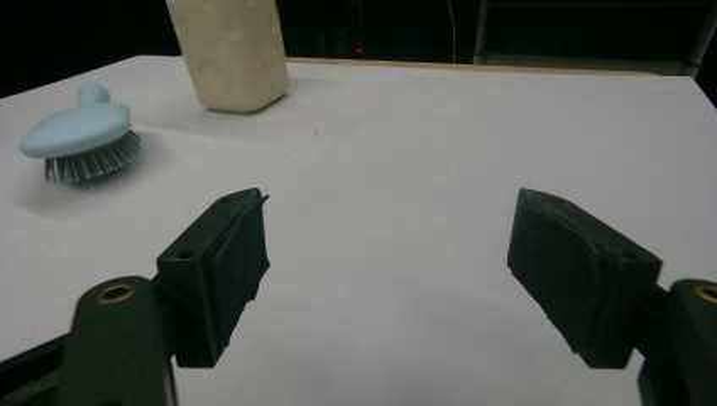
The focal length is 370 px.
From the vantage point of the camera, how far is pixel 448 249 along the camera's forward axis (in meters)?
0.19

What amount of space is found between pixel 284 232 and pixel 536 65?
1600 millimetres

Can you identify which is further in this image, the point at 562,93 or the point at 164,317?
the point at 562,93

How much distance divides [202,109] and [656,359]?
0.42 meters

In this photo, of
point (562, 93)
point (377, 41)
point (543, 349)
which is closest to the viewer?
point (543, 349)

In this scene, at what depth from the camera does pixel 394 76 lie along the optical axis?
1.442 ft

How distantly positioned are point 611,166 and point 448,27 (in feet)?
5.15

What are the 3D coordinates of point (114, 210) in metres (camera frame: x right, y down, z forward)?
(-0.165, 0.005, 0.247)

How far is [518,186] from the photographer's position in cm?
23.4

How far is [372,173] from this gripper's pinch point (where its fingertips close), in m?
0.15

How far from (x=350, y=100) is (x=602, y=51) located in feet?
4.95

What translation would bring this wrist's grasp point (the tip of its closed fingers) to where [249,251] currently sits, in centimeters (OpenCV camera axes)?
(-3.5, 0.5, -2.3)

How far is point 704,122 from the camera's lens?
285mm

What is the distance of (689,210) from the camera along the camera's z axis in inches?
7.93

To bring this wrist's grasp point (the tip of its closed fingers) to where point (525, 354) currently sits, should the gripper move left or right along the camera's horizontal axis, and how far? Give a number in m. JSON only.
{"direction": "right", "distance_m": 0.057}

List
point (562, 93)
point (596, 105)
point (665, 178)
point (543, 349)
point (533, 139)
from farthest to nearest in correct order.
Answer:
point (562, 93), point (596, 105), point (533, 139), point (665, 178), point (543, 349)

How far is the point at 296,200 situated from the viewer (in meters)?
0.24

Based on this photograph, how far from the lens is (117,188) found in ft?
0.89

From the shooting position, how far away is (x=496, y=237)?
0.646ft

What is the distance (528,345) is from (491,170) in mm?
135

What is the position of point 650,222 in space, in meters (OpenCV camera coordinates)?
(0.157, 0.011, 0.196)

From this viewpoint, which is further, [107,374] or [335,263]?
[335,263]

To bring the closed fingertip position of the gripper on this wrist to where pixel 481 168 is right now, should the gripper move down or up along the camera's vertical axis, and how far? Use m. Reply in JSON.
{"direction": "up", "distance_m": 0.030}

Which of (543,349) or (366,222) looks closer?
(543,349)

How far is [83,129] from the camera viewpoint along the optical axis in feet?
0.83

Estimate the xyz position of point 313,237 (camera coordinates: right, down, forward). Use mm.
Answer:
(-25, 20, 209)

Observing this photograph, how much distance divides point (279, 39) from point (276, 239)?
25.0 cm
